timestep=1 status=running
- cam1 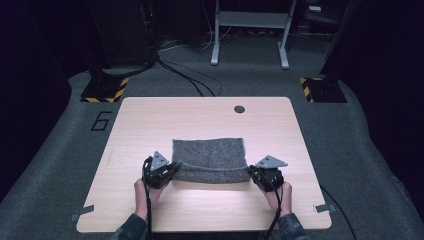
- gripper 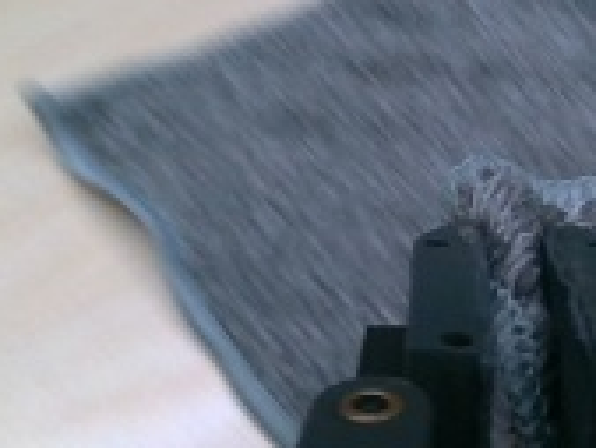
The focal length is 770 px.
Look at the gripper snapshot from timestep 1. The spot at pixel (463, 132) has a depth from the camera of 20.6 centimeters.
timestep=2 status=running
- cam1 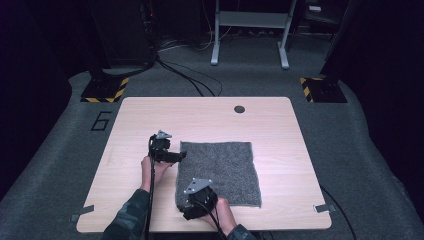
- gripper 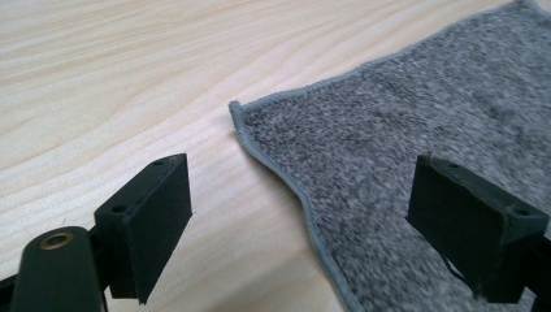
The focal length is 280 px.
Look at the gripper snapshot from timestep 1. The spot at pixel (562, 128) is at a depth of 20.0 centimeters.
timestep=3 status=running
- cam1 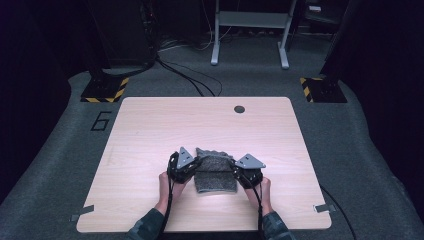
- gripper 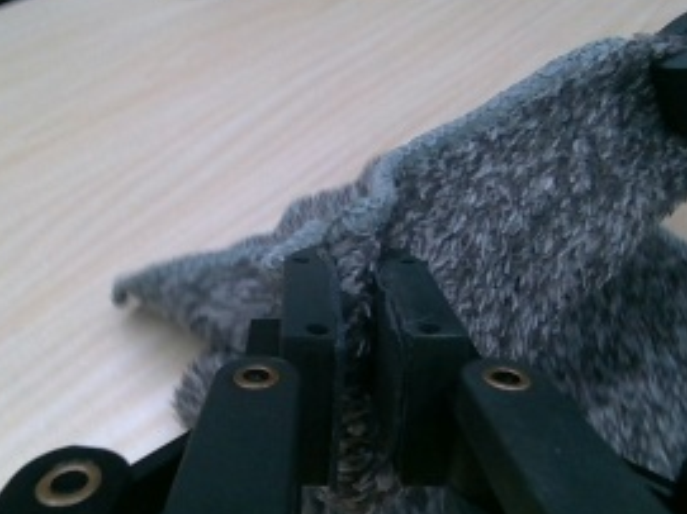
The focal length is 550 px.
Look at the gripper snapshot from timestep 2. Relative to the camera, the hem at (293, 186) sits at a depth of 13.6 centimeters.
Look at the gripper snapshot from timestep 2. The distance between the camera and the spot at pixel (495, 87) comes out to 19.6 centimeters.
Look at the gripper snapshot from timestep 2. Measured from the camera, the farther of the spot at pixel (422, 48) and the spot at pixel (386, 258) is the spot at pixel (422, 48).
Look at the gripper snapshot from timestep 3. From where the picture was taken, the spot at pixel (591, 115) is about 12.3 centimeters away.
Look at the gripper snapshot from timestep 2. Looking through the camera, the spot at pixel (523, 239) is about 6.3 centimeters away.
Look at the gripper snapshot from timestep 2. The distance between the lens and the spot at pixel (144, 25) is 17.9 centimeters.
